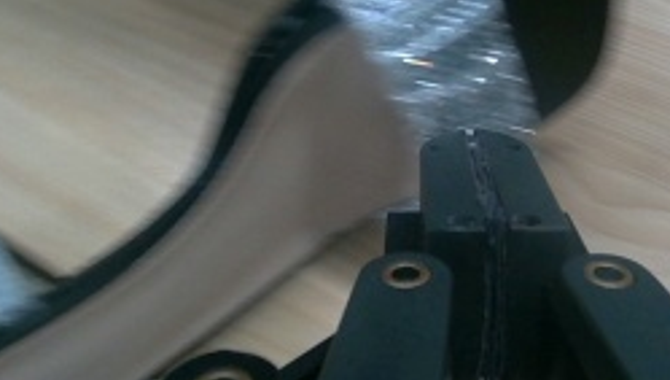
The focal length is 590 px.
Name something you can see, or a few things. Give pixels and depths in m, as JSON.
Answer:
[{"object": "sandal", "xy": [297, 157], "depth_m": 0.164}]

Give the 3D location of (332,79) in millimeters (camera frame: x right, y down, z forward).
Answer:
(0, -28, 148)

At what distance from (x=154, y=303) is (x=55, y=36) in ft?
0.622

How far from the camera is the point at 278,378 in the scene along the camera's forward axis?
0.198ft

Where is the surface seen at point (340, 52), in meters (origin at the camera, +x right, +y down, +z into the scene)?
(0.002, -0.034, 0.143)

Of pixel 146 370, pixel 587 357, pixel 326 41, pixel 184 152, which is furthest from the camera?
pixel 184 152

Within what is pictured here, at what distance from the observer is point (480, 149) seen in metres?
0.110

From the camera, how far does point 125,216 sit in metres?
0.236

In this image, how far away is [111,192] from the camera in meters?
0.243

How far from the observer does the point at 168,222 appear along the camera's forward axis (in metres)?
0.158

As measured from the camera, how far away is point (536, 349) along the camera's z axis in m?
0.077

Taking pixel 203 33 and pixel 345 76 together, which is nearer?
pixel 345 76

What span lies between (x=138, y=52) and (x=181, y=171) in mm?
77

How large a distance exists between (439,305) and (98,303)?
118mm

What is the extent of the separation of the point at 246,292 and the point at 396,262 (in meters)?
0.127

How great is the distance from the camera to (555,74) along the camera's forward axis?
16.9 centimetres

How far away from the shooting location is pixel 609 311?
62mm

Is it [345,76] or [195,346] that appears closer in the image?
[345,76]
